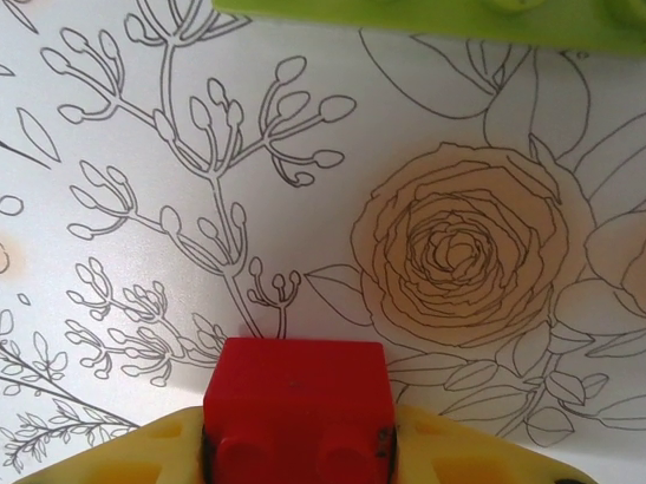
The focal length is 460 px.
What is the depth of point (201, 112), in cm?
8.0
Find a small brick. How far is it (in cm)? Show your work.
Pixel: (300, 426)
Edges: (207, 438), (391, 438)
Apparent span = 391 − 207 = 184 px
True span ≈ 3.1 cm
Distance from the camera = focal length × true span / apparent span = 460 × 3.1 / 184 = 7.8 cm
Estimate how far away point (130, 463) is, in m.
0.070
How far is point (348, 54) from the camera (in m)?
0.073
